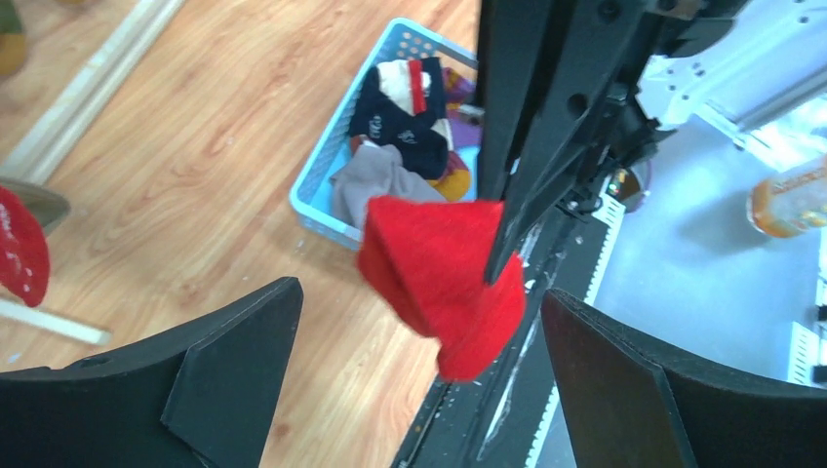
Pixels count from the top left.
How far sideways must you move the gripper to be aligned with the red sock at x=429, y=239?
4 mm right.
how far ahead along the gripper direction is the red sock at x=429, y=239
Roughly 31 mm.
